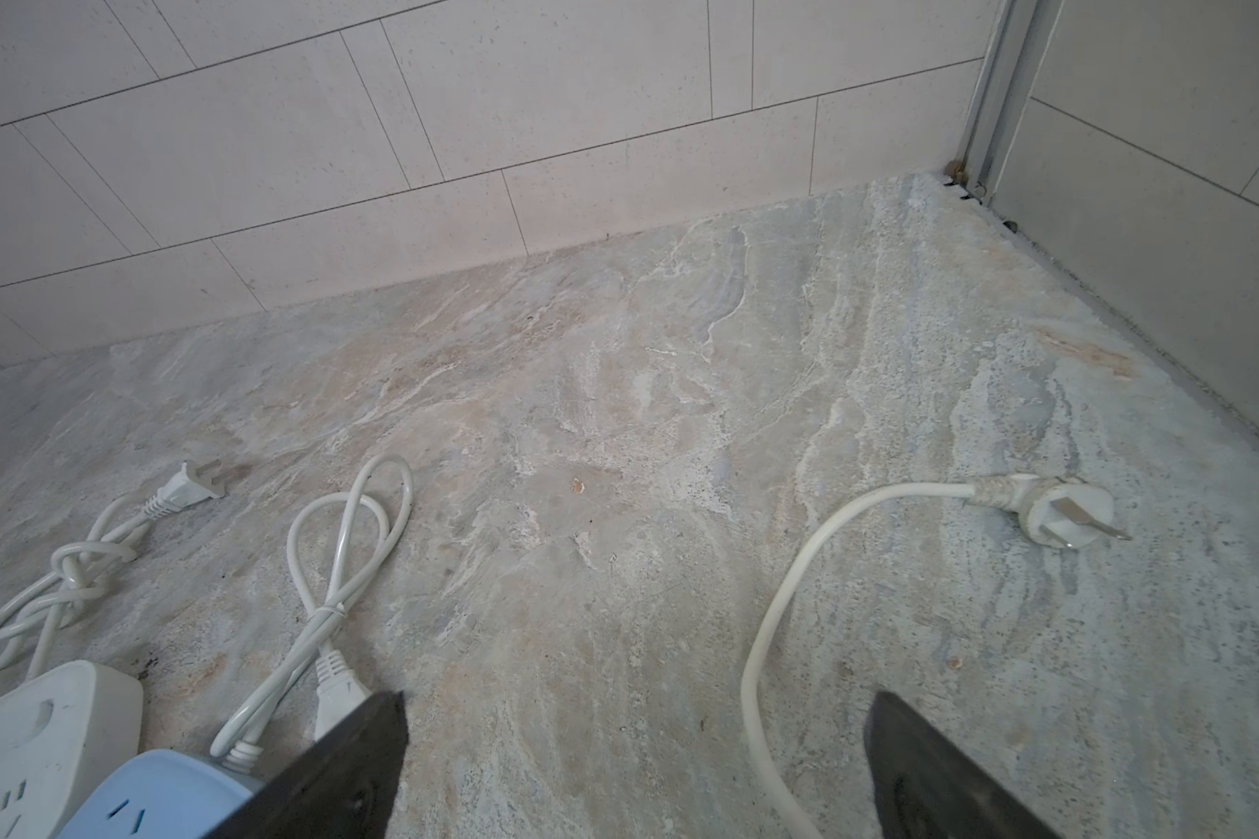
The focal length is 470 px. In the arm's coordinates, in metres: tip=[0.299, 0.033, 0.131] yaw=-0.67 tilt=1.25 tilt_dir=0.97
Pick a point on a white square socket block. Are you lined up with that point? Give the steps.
White square socket block: pixel (78, 726)
Spot straight below the gripper: (681, 826)
Offset right in the image: about -0.279 m
Offset up in the image: about 0.041 m
Image right, in the arm's axes = (cos(yaw), sin(yaw)) = (cos(-0.67), sin(-0.67)) = (0.784, -0.621)
Image up, in the arm's axes = (-sin(yaw), cos(yaw)) = (0.621, 0.784)
Move = offset right * image right + offset up * image up = -0.279 * (0.784, -0.621) + 0.041 * (0.621, 0.784) = (-0.193, 0.205) m
Goal = tip + move = (0.299, 0.033) + (-0.193, 0.205) = (0.106, 0.238) m
Distance to move = sqrt((-0.193)^2 + 0.205^2) = 0.282 m
Lined up (within 0.02 m)? 0.282 >= 0.02, so no
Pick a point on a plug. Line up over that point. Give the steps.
Plug: pixel (1065, 510)
Spot straight below the gripper: (681, 826)
Offset right in the image: about 0.181 m
Offset up in the image: about 0.096 m
Image right, in the arm's axes = (cos(yaw), sin(yaw)) = (cos(-0.67), sin(-0.67)) = (0.784, -0.621)
Image up, in the arm's axes = (-sin(yaw), cos(yaw)) = (0.621, 0.784)
Move = offset right * image right + offset up * image up = 0.181 * (0.784, -0.621) + 0.096 * (0.621, 0.784) = (0.202, -0.037) m
Goal = tip + move = (0.299, 0.033) + (0.202, -0.037) = (0.501, -0.004) m
Distance to move = sqrt(0.202^2 + (-0.037)^2) = 0.205 m
Lined up before the move (within 0.02 m)? 0.205 >= 0.02, so no
